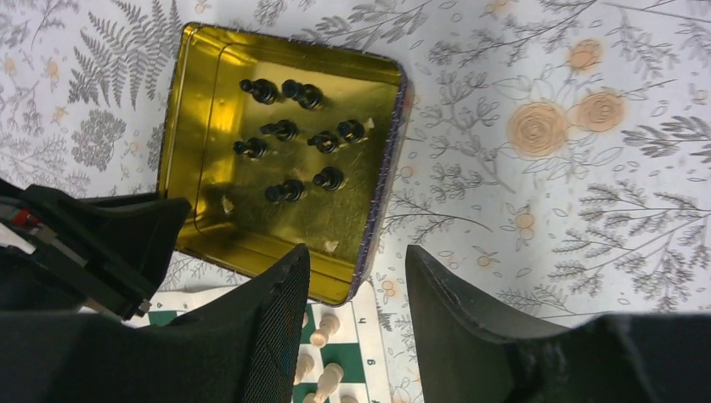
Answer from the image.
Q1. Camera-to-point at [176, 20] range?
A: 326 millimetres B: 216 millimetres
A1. A

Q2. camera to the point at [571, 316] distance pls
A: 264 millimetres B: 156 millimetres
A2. A

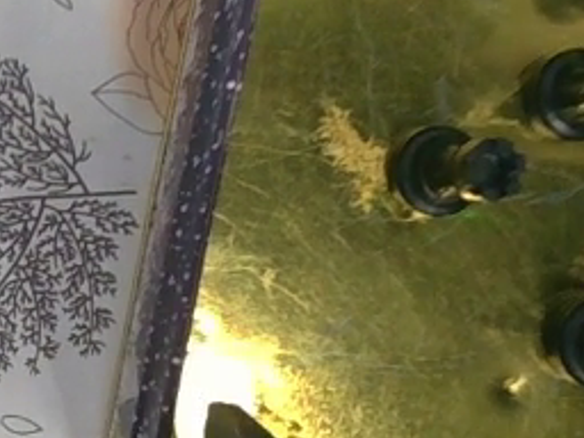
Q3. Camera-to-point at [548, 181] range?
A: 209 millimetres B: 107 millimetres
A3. A

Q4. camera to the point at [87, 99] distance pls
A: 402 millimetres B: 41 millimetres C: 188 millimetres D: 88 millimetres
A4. C

